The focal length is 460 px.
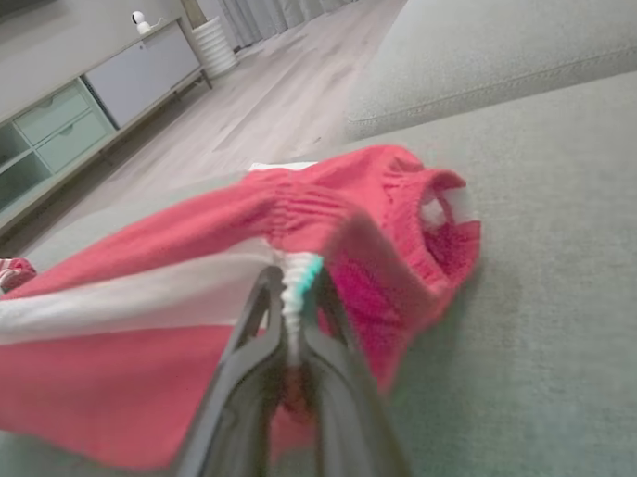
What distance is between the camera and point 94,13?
8.922 feet

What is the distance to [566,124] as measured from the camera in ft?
0.992

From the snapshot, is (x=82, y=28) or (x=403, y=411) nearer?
(x=403, y=411)

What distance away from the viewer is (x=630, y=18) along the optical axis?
1.537 feet

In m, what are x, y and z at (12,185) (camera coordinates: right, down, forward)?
(-1.384, -0.240, 1.970)

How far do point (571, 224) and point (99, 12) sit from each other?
325.5 centimetres

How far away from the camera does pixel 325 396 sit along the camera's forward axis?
0.070 m

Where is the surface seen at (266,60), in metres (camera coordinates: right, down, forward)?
(-0.354, -1.207, 3.089)

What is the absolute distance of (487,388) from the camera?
176 mm

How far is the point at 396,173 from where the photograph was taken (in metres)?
0.234

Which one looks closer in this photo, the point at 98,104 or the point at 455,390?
the point at 455,390

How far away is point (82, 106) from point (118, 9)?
1058mm

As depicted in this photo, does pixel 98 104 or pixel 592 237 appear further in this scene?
pixel 98 104

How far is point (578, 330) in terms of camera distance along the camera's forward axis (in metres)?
0.180

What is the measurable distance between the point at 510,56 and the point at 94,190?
2.201m

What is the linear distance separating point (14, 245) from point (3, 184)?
10.93 inches

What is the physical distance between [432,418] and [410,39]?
633 mm

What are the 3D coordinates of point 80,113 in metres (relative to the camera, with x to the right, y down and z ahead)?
(-1.193, -0.628, 2.213)

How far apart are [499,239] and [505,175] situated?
6.0 centimetres

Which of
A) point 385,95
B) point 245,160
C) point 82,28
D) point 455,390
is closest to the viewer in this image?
point 455,390

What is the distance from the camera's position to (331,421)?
0.066 m

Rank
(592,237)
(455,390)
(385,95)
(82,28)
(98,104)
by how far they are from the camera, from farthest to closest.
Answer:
(82,28) > (98,104) > (385,95) > (592,237) > (455,390)

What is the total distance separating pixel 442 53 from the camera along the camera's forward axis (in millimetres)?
585
